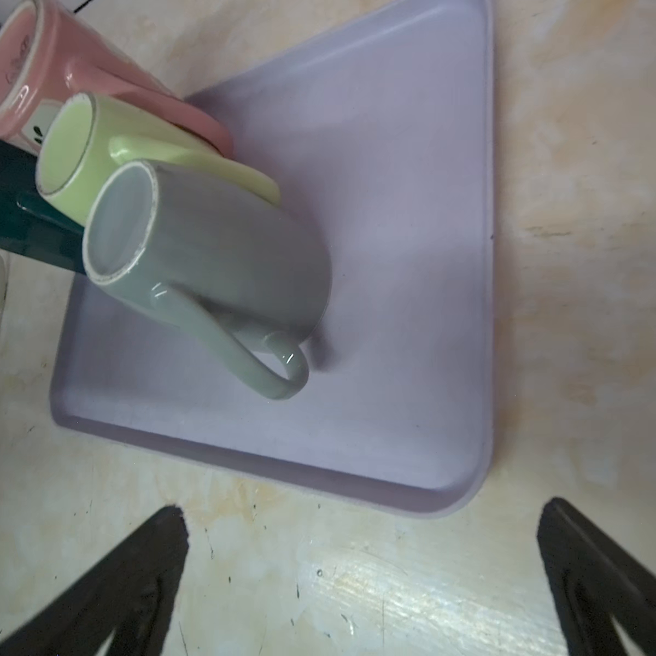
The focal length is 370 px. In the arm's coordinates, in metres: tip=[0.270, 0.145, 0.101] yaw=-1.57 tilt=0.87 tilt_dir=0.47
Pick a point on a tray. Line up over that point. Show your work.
Tray: at (363, 117)
Going straight down, the gripper lands at: (455, 484)
Offset right in the image: about -0.044 m
Offset up in the image: about 0.204 m
Image right, in the arm's axes = (cos(yaw), sin(yaw)) = (cos(-1.57), sin(-1.57)) = (0.001, -1.000)
Image up, in the arm's axes = (-sin(yaw), cos(yaw)) = (1.000, 0.001)
Move = offset right * image right + offset up * image up = -0.044 * (0.001, -1.000) + 0.204 * (1.000, 0.001) = (0.204, 0.044) m
Goal = tip + move = (0.270, 0.145) + (0.204, 0.044) = (0.474, 0.189) m
Length of the move = sqrt(0.204^2 + 0.044^2) = 0.209 m
Lined up before the move (within 0.02 m)? 0.209 >= 0.02, so no
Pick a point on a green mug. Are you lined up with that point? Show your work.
Green mug: at (105, 133)
Going straight down, the gripper lands at: (455, 484)
Offset right in the image: about -0.139 m
Offset up in the image: about 0.156 m
Image right, in the arm's axes = (cos(yaw), sin(yaw)) = (cos(-1.57), sin(-1.57)) = (0.001, -1.000)
Image up, in the arm's axes = (-sin(yaw), cos(yaw)) = (1.000, 0.001)
Move = offset right * image right + offset up * image up = -0.139 * (0.001, -1.000) + 0.156 * (1.000, 0.001) = (0.156, 0.139) m
Goal = tip + move = (0.270, 0.145) + (0.156, 0.139) = (0.426, 0.284) m
Length of the move = sqrt(0.156^2 + 0.139^2) = 0.209 m
Lined up (within 0.02 m)? 0.209 >= 0.02, so no
